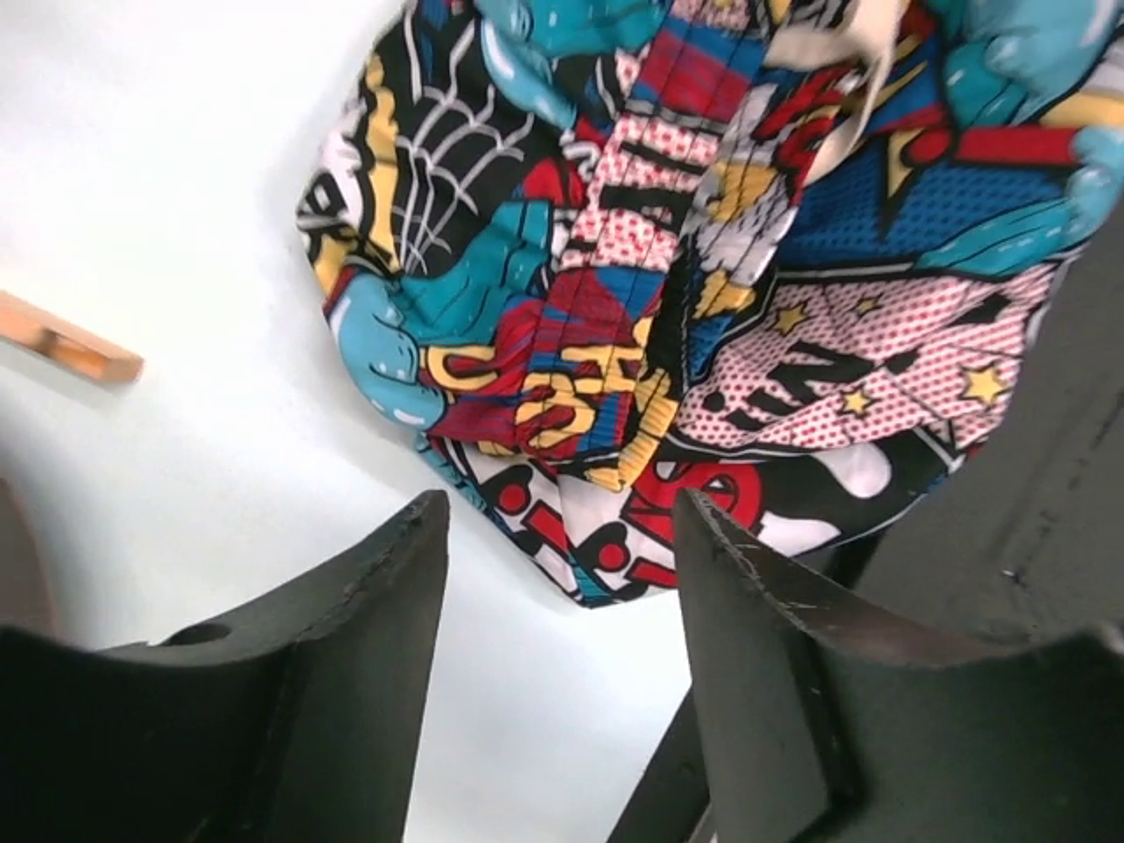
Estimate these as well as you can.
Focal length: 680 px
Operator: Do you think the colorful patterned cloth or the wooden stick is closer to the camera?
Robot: colorful patterned cloth
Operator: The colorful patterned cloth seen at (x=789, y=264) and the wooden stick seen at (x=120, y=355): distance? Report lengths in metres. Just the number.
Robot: 0.286
